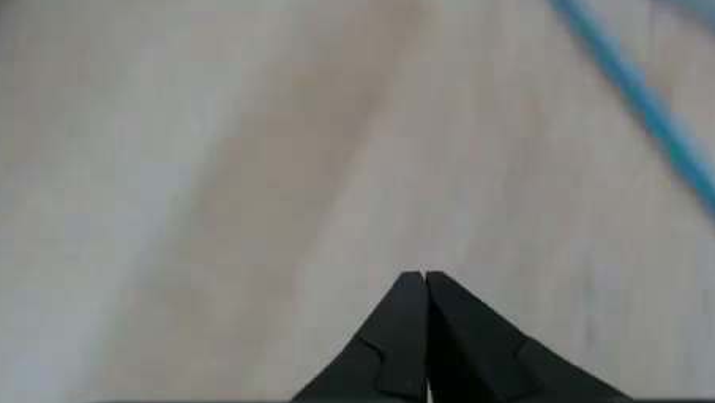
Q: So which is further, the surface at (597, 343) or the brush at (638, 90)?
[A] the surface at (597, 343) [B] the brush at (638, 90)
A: [B] the brush at (638, 90)
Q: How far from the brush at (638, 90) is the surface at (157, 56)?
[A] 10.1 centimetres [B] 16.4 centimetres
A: [B] 16.4 centimetres
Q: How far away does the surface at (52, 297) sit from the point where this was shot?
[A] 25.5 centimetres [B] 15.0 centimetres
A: [B] 15.0 centimetres
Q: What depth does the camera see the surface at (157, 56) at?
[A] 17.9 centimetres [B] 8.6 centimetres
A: [A] 17.9 centimetres
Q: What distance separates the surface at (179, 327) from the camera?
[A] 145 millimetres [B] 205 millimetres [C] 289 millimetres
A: [A] 145 millimetres
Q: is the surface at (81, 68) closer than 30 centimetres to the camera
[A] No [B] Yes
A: [B] Yes
